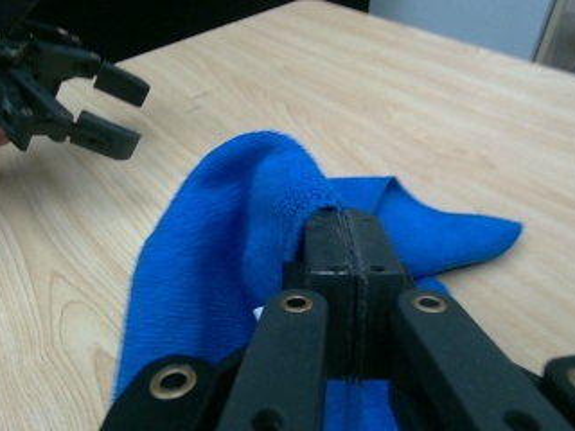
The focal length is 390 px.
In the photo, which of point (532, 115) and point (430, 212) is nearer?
point (430, 212)

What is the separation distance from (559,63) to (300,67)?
146.6cm

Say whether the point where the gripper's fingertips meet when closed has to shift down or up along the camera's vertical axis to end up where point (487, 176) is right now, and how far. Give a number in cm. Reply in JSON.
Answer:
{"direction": "up", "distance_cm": 3.5}

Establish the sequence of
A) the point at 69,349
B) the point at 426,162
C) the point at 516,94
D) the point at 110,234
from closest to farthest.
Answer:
the point at 69,349 → the point at 110,234 → the point at 426,162 → the point at 516,94

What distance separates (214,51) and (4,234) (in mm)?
315

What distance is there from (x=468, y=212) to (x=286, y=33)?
36.4 centimetres

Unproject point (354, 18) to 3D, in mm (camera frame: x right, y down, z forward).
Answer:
(93, -269, 527)

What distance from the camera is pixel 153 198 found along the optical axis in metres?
0.30

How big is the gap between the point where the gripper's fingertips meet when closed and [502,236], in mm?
157

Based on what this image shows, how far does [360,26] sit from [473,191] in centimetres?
33.0

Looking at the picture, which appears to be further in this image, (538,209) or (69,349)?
(538,209)

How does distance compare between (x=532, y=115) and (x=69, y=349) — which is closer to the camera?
(x=69, y=349)

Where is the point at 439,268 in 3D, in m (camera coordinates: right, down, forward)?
(0.087, 0.030, 0.218)

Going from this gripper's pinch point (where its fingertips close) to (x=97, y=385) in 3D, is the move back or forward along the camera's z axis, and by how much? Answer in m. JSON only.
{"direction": "forward", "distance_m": 0.088}

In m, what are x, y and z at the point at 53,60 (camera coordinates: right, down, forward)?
(-0.173, -0.116, 0.296)

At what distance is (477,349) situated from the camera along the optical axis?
5.6 centimetres

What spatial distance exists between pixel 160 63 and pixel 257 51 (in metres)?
0.12

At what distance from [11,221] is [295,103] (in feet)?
0.83

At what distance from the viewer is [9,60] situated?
0.26 metres

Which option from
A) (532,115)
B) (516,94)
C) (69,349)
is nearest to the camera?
(69,349)

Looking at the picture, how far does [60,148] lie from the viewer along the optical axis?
0.36 metres

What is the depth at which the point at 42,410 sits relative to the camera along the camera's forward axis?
7.62 inches

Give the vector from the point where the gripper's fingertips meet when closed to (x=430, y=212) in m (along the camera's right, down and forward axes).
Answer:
(0.075, -0.008, 0.126)

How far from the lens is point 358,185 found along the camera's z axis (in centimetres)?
25.2

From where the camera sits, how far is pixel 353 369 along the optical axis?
7.7 centimetres

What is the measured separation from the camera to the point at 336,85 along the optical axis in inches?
15.71

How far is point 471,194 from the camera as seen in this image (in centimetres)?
27.0
